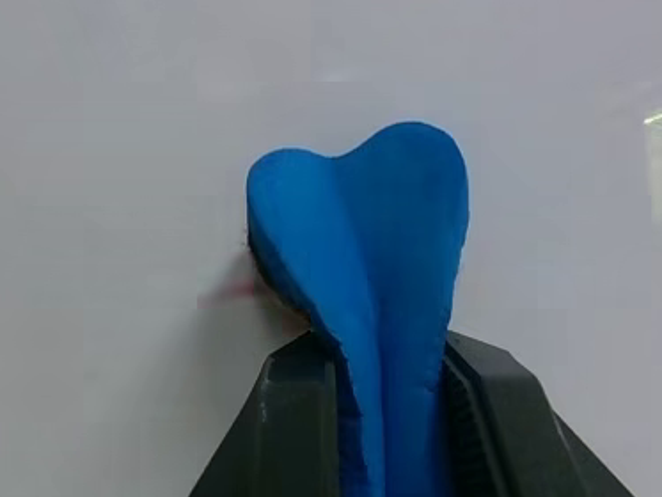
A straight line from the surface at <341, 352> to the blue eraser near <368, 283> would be 13 mm long.
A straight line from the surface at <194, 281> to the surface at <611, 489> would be 81 mm long.
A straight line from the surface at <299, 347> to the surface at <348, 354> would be 7 mm long.
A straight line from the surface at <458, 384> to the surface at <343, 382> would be 14 mm long.
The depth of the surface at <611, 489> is 66 mm.
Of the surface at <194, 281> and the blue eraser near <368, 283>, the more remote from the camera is the surface at <194, 281>.
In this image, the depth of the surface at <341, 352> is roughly 86 mm.
